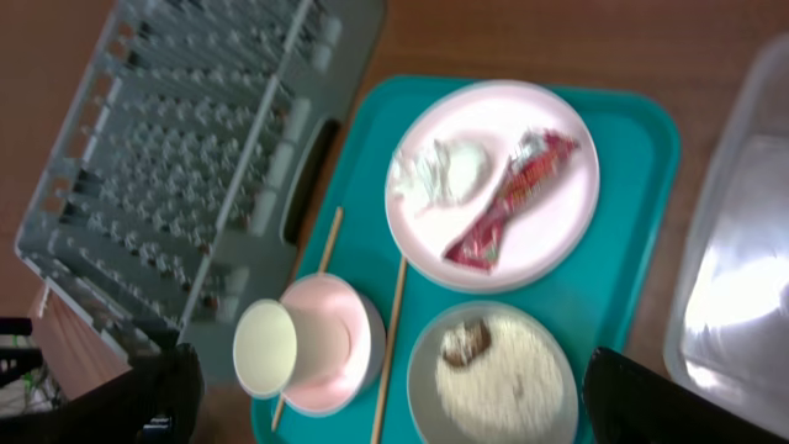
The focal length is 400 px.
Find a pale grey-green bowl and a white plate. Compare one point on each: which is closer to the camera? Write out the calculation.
Pale grey-green bowl: at (432, 415), depth ≈ 31.2 cm
White plate: at (491, 110), depth ≈ 36.4 cm
Comparison: 31.2 < 36.4
Answer: pale grey-green bowl
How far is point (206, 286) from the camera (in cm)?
38.4
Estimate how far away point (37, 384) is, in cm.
65.4
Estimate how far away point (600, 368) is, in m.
0.089
